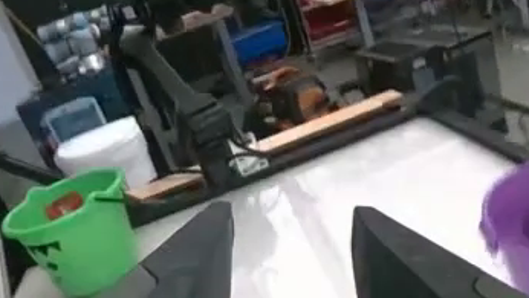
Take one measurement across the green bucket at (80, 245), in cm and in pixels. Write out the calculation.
Physical size: about 12.9 cm
Edge pixels: (28, 252), (129, 222)
Size in pixels = sqrt((129 - 28)^2 + (252 - 222)^2) = 105 px
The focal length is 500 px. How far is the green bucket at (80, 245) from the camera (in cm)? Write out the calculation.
Distance = focal length * physical size / size in pixels = 500 * 12.9 / 105 = 61.4 cm
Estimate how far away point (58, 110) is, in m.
2.852
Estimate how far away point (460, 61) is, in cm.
219.1
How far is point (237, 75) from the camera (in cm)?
306.0
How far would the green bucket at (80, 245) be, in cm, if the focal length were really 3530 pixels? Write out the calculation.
Distance = focal length * physical size / size in pixels = 3530 * 12.9 / 105 = 433.7 cm
